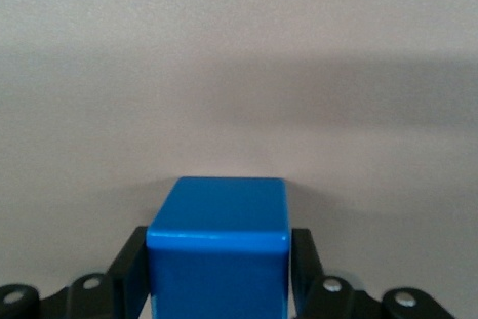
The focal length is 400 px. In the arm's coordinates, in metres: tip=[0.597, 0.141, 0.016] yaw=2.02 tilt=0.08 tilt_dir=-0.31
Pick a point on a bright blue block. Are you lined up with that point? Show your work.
Bright blue block: at (218, 263)
Spot straight below the gripper: (225, 249)
Offset right in the picture ~ 0.001 m
Offset up in the picture ~ 0.011 m (measured parallel to the ground, though from here the point appears below the landing spot)
Picture right, in the arm's axes = (cos(yaw), sin(yaw)) = (cos(2.02), sin(2.02)) = (-0.434, 0.901)
Picture up, in the arm's axes = (-sin(yaw), cos(yaw)) = (-0.901, -0.434)
Move = offset right * picture right + offset up * picture up = 0.001 * (-0.434, 0.901) + 0.011 * (-0.901, -0.434) = (-0.010, -0.004) m
Goal = tip + move = (0.597, 0.141) + (-0.010, -0.004) = (0.587, 0.137) m
Distance to move = sqrt((-0.010)**2 + (-0.004)**2) = 0.011 m
Lined up (within 0.02 m)? 0.011 < 0.02, so yes
